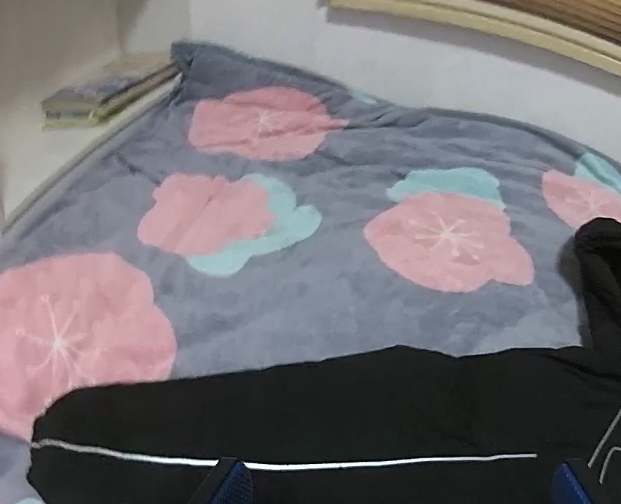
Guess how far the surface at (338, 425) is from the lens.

~12.7 inches.

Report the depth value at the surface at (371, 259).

~17.9 inches.

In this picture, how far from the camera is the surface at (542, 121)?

~27.6 inches.

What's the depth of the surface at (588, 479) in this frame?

~3.1 inches.

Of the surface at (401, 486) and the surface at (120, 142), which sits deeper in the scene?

The surface at (120, 142).

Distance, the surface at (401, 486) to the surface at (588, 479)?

~9.2 inches.

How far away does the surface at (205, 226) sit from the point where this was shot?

~19.3 inches.

